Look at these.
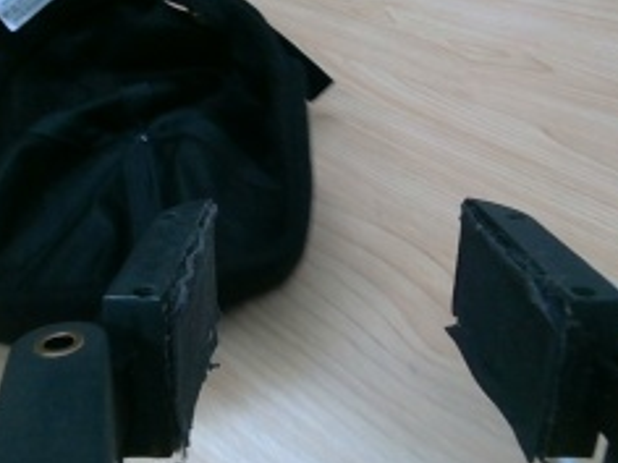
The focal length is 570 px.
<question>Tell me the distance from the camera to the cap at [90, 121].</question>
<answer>Looks like 26.1 cm.</answer>
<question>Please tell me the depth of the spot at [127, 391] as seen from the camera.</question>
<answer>I'd estimate 7.3 cm.</answer>
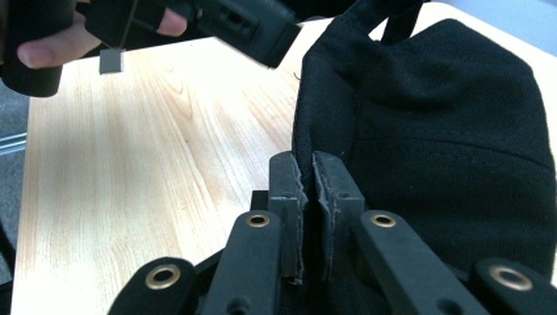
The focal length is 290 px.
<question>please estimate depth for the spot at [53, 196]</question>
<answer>Roughly 19.7 cm from the viewpoint.</answer>
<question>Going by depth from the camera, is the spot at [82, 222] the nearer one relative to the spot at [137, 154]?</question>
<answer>yep</answer>
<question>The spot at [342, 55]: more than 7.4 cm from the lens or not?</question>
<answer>yep</answer>
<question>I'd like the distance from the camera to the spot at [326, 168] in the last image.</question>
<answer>It's 9.5 cm away.</answer>
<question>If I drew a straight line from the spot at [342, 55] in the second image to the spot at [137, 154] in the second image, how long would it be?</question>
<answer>Roughly 17.1 cm.</answer>
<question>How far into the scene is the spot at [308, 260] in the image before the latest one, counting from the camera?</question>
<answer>23.0 cm from the camera.</answer>
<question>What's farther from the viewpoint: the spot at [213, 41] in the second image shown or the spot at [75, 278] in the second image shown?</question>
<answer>I'd go with the spot at [213, 41] in the second image shown.</answer>
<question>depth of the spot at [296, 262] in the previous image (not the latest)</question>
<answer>Close to 22.5 cm.</answer>
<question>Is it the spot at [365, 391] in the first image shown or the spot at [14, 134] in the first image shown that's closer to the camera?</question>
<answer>I'd say the spot at [365, 391] in the first image shown.</answer>
